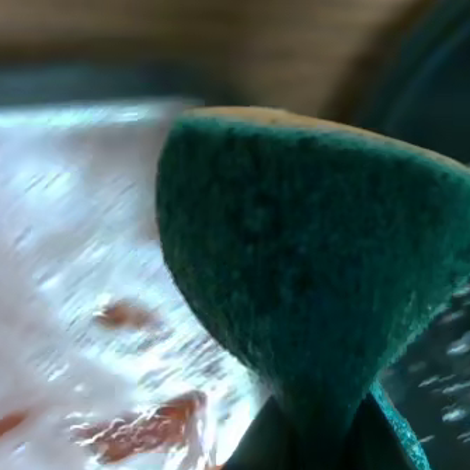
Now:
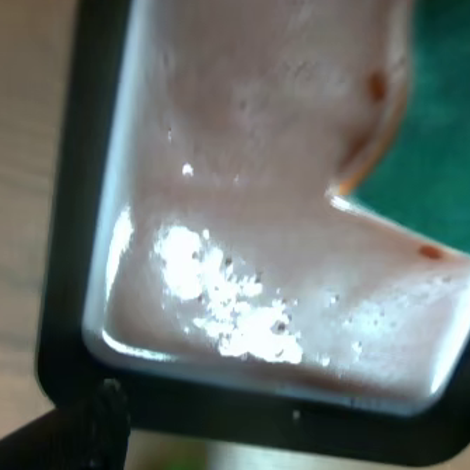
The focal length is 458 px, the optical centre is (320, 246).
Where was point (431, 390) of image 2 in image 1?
out of view
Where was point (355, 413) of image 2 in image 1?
out of view
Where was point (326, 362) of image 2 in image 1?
out of view
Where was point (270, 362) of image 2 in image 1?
out of view
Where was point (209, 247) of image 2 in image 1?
out of view
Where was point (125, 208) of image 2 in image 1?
out of view
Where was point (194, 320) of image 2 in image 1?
out of view
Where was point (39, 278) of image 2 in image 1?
out of view
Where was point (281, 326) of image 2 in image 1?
out of view
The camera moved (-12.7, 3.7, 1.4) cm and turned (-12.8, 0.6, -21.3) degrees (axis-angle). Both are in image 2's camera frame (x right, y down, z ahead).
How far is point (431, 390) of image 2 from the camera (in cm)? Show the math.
Match in image 1: out of view, so can't triangulate
Depth: about 23.6 cm
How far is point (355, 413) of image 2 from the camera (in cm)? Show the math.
Match in image 1: out of view, so can't triangulate
Depth: about 23.2 cm
